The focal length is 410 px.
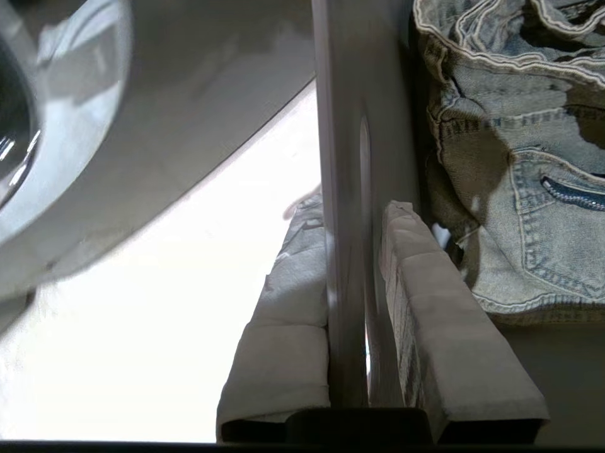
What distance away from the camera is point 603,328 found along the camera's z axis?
24.5 cm

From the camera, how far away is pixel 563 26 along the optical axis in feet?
0.668

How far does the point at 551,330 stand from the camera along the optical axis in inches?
9.63

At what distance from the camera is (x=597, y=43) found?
202mm
